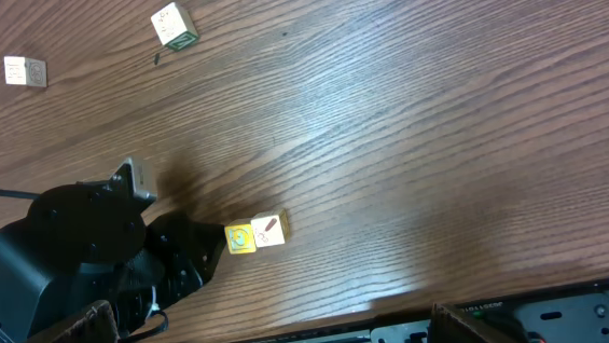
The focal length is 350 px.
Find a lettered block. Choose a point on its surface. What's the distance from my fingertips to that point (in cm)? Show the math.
Where the fingertips would meet: pixel (269, 321), depth ≈ 9.5 cm
Lettered block: pixel (237, 231), depth ≈ 36.0 cm
Ahead = object depth - fingertip depth = 36.0 - 9.5 = 26.5 cm
Right of the fingertips ≈ -3.3 cm
Down from the fingertips ≈ 0.5 cm
Distance = √(ahead² + right² + down²) = √(26.5² + (-3.3)² + 0.5²) = 26.7 cm
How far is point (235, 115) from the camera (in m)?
0.372
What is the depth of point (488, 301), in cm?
32.2
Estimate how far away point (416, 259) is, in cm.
34.8
